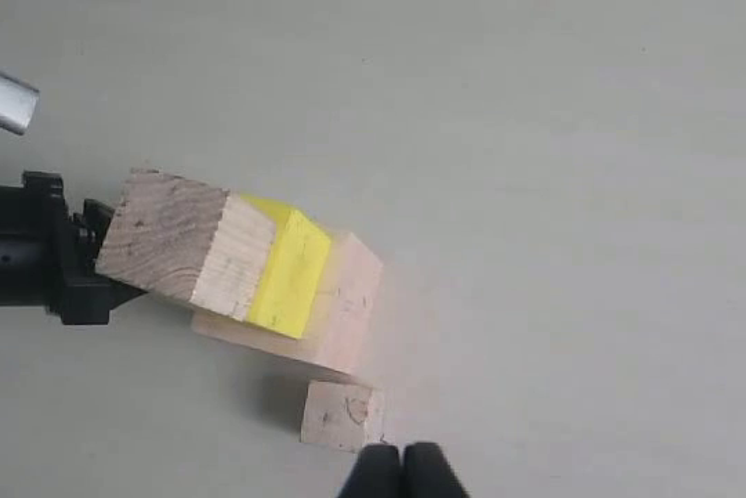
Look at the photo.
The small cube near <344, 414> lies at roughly 40.9 centimeters from the camera.
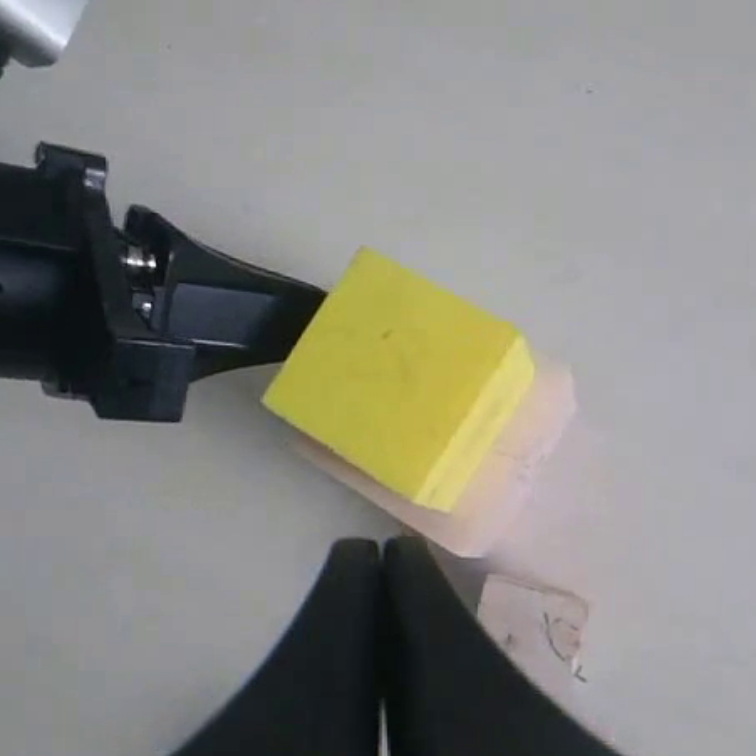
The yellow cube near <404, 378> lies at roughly 24.7 centimeters from the camera.
